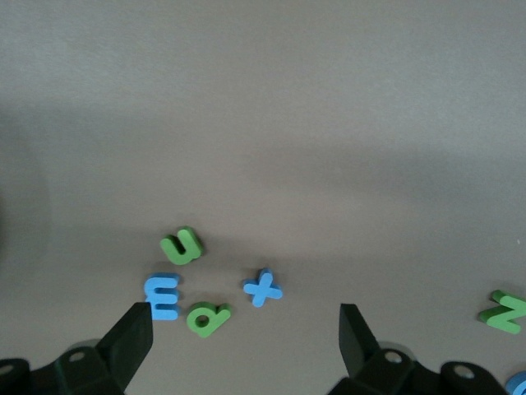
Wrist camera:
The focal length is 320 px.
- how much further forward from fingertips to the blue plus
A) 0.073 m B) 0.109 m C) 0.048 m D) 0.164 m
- A
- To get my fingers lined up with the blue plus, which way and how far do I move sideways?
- Right by 0.009 m.
